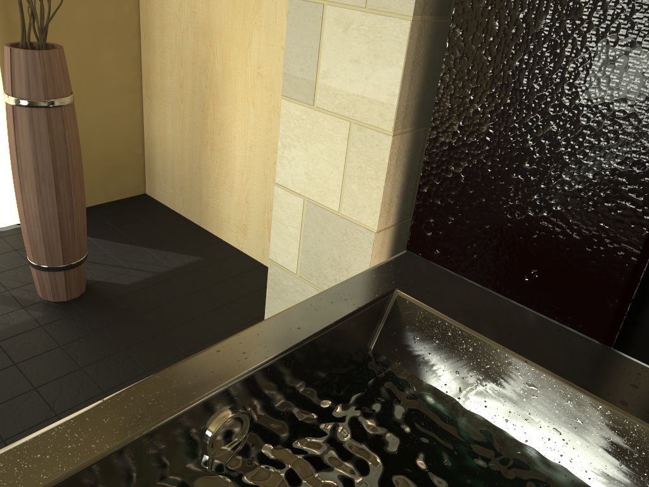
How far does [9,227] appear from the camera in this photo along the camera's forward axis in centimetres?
275

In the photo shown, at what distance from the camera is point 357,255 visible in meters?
1.81

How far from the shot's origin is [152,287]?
2.42m

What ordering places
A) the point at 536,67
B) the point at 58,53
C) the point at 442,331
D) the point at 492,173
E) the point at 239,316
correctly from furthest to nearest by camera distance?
the point at 239,316, the point at 58,53, the point at 492,173, the point at 536,67, the point at 442,331

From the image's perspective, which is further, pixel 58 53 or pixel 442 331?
pixel 58 53

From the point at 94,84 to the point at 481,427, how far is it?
8.40 ft

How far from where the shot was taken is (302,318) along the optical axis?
3.42 feet

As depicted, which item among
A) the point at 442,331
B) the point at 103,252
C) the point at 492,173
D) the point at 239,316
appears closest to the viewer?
the point at 442,331

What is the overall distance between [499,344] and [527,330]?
0.09 metres

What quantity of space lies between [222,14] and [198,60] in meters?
0.28

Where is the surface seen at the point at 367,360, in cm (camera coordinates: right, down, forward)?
(9, 25, 113)

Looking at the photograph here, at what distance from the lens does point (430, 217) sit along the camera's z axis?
1601 millimetres

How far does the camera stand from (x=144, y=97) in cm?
303

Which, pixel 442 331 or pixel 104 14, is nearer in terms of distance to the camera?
pixel 442 331

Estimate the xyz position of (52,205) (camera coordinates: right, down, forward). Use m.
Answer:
(-0.99, -0.11, 2.05)

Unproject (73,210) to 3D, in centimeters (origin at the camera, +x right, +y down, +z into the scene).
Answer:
(-94, -9, 211)

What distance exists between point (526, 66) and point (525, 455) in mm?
853

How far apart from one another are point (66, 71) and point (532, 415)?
71.7 inches

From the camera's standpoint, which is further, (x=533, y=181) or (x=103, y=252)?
(x=103, y=252)

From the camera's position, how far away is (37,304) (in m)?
2.23

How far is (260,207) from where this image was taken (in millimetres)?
2601

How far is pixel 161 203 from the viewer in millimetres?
3190

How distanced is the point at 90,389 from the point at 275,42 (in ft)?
4.79
